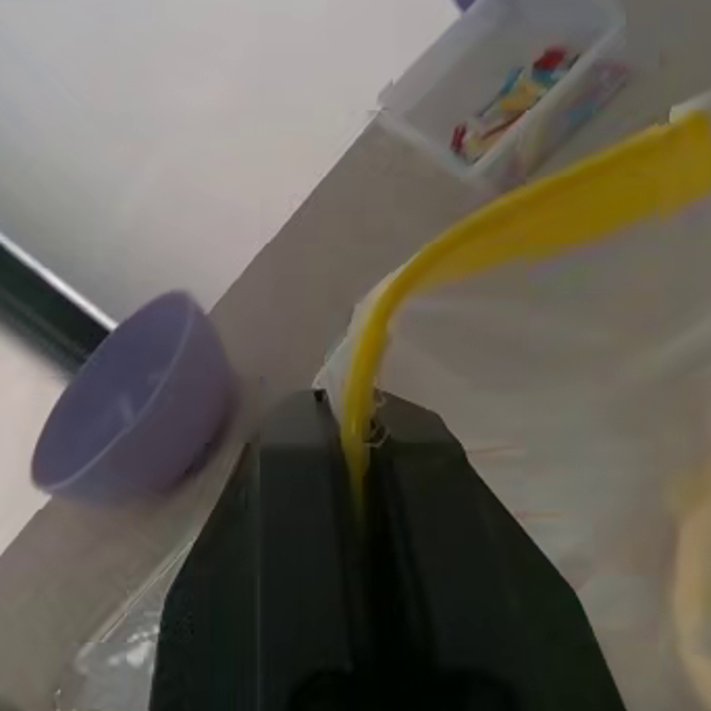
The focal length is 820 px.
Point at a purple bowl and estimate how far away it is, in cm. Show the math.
Pixel: (140, 425)
Edges: (72, 500), (215, 327)
Size in pixels = sqrt((215 - 72)^2 + (500 - 327)^2) = 224 px
Real size: about 12.7 cm
Distance = focal length * real size / size in pixels = 820 * 12.7 / 224 = 46.5 cm
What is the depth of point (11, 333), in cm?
80.0
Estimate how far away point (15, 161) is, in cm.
78.3
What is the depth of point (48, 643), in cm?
45.8
